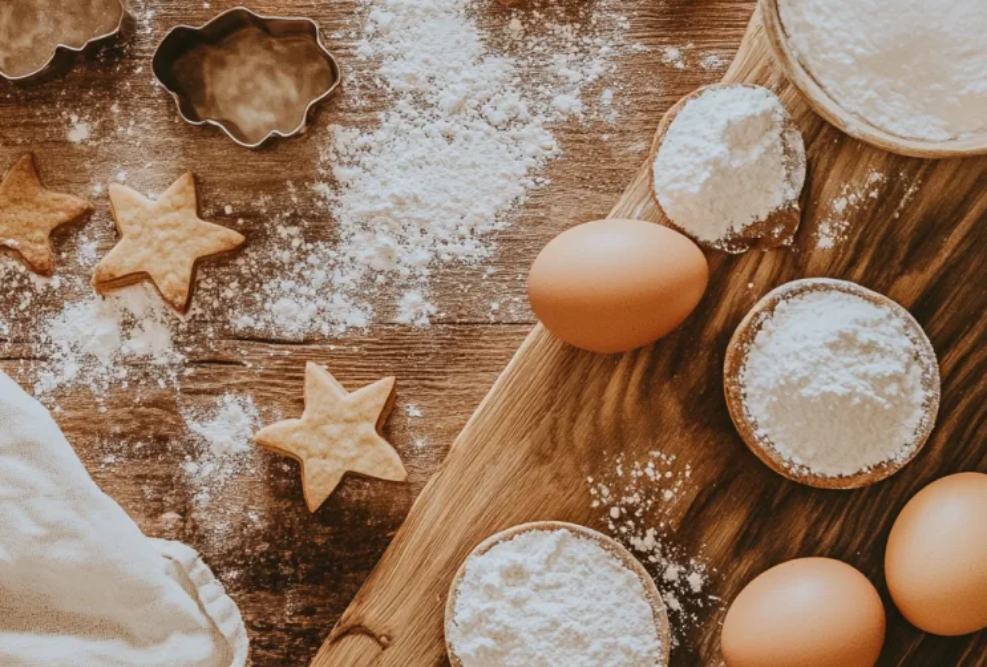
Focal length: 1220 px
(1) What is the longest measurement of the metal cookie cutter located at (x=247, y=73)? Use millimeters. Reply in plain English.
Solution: The longest measurement of the metal cookie cutter located at (x=247, y=73) is around 68 millimeters.
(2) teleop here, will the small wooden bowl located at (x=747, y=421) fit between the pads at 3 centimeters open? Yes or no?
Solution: No.
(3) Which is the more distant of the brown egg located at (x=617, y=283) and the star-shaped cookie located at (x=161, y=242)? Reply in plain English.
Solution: Of the pair the brown egg located at (x=617, y=283) and the star-shaped cookie located at (x=161, y=242), the one farther out is the star-shaped cookie.
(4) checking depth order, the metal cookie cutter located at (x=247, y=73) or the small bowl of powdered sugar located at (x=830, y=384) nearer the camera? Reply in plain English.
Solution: Weighing the metal cookie cutter located at (x=247, y=73) against the small bowl of powdered sugar located at (x=830, y=384) for camera distance, the nearer is the small bowl of powdered sugar.
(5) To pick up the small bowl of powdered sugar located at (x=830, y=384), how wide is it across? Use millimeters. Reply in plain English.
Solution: The real-world width of the small bowl of powdered sugar located at (x=830, y=384) is close to 68 millimeters.
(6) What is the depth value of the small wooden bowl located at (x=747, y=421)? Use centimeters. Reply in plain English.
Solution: Relative to the camera, the small wooden bowl located at (x=747, y=421) sits at a depth of 38.6 centimeters.
